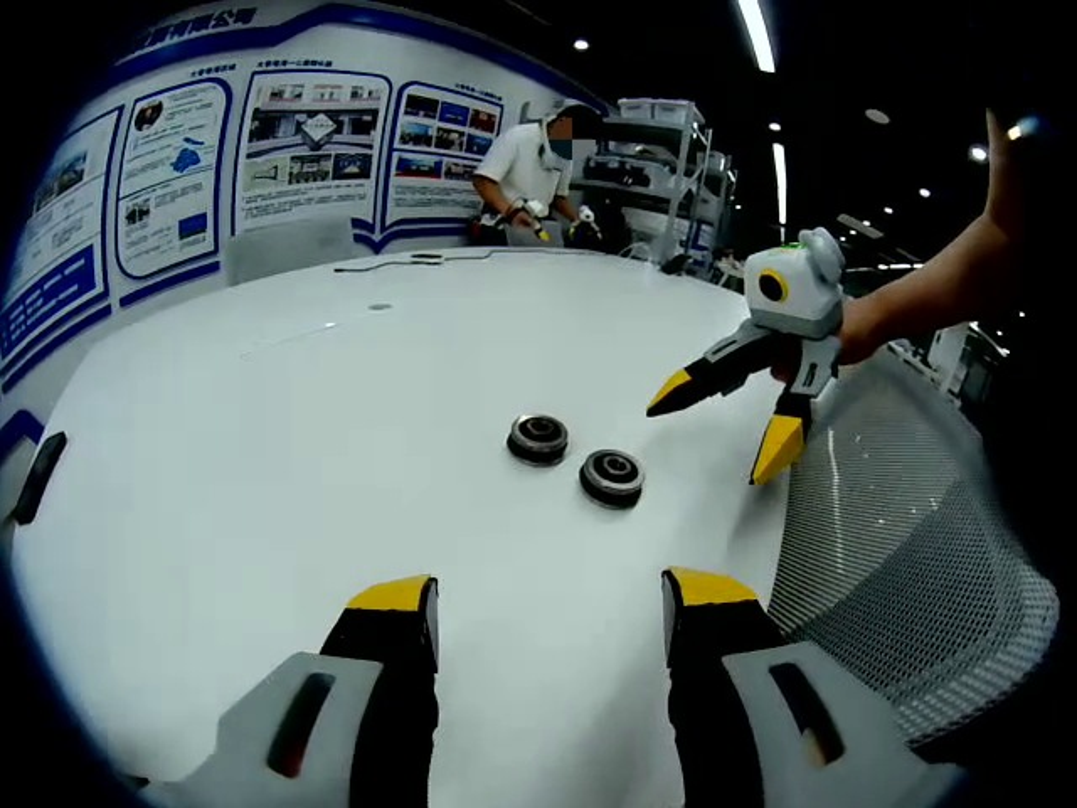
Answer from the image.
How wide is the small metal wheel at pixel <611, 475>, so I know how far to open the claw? Roughly 0.041 m.
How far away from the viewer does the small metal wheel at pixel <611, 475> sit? Roughly 0.223 m.
